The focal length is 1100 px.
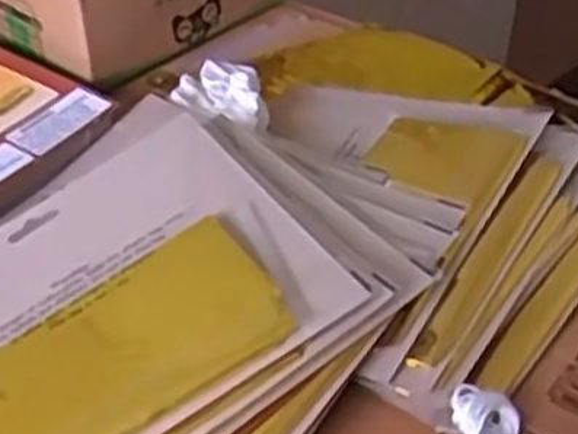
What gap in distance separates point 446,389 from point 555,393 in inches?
2.33

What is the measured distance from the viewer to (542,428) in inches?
19.02

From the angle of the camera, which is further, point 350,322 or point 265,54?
point 265,54

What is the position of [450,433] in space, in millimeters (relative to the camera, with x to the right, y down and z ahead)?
(68, 91, 466)

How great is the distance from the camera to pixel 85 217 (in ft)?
1.761

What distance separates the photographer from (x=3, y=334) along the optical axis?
0.490 m

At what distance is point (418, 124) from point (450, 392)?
181 millimetres

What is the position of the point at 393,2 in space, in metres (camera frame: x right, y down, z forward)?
(0.175, -0.359, 1.841)

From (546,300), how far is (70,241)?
23.1cm

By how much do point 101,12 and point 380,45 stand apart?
0.608 ft

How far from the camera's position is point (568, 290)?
542 millimetres

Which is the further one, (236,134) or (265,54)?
(265,54)

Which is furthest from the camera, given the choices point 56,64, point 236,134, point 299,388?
point 56,64

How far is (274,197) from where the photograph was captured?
521 millimetres

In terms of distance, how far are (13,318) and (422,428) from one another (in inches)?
7.40

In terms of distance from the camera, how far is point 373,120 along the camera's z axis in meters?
0.616

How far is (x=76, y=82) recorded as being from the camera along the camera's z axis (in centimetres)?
65.4

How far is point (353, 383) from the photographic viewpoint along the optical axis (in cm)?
47.6

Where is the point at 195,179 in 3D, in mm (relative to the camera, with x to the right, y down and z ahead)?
(-45, -18, 530)

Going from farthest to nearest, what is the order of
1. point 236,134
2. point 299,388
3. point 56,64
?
point 56,64 > point 236,134 > point 299,388

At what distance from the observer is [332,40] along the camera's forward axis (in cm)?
72.6
